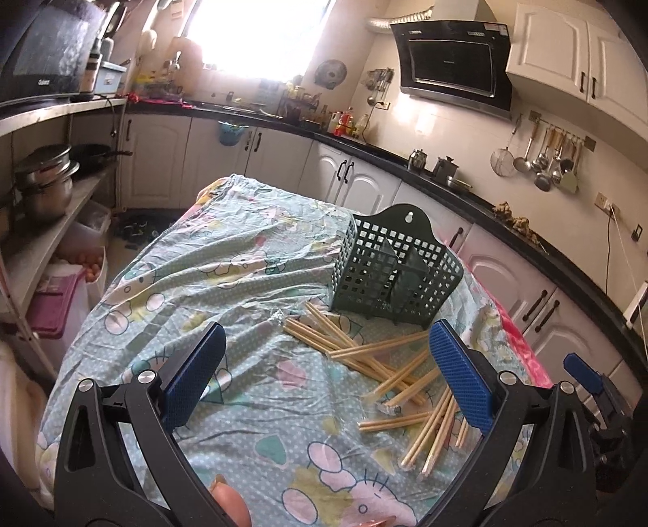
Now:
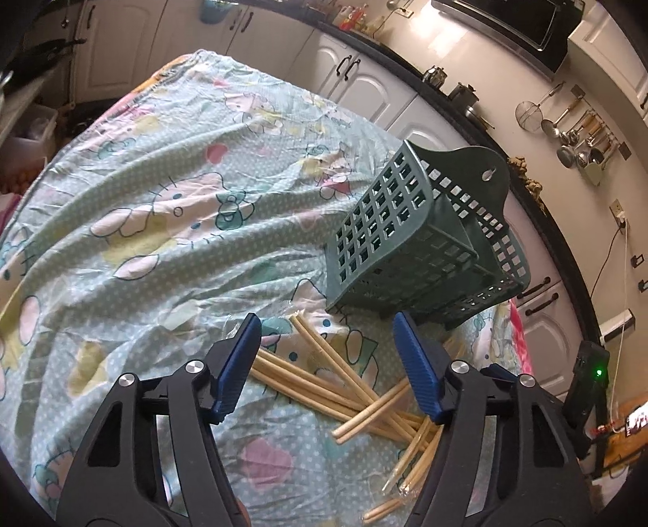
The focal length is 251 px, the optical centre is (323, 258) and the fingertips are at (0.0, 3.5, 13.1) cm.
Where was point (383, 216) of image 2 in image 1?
[346, 255]
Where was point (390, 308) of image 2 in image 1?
[368, 308]
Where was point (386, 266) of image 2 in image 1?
[350, 279]
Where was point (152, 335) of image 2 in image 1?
[235, 309]
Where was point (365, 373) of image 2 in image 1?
[354, 339]
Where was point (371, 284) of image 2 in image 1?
[347, 290]
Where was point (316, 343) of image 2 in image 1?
[321, 318]
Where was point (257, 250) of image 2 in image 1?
[288, 283]
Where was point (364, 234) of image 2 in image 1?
[340, 268]
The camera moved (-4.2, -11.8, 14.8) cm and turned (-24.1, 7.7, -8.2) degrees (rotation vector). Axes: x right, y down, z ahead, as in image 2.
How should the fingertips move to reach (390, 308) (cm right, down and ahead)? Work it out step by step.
Same point in image 1: (368, 308)
Lens distortion: small
Corrected for the turn = (368, 308) rotated by (24.1, -7.7, 8.2) degrees = (334, 205)
Shift in y = 205 - 308 = -103 px
Pixels from centre = 205 - 258 = -53 px
Depth = (focal length · move down - pixels from centre · move ahead) / shift = (251 · (-11.8) - (-53) · 14.8) / (-103) = (-2961.8 - (-784.4)) / (-103) = -2177.4 / (-103) = 21.1 cm
Right of the camera ≈ 5.9 cm
Down from the camera ≈ 4.4 cm
From the fingertips = (right, down, depth) - fingertips = (5.9, 4.4, 21.1) - (0.0, 3.5, 13.1) = (5.9, 0.9, 8.0) cm
Between the fingers? no
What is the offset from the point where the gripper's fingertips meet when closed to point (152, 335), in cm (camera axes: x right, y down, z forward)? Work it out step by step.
Same point in image 1: (235, 309)
Lens distortion: too large to triangulate
Depth ≈ 11.6 cm
Right of the camera ≈ -10.0 cm
Down from the camera ≈ 4.5 cm
From the fingertips = (right, down, depth) - fingertips = (-10.0, 4.5, 11.6) - (0.0, 3.5, 13.1) = (-10.0, 1.0, -1.5) cm
Between the fingers? no
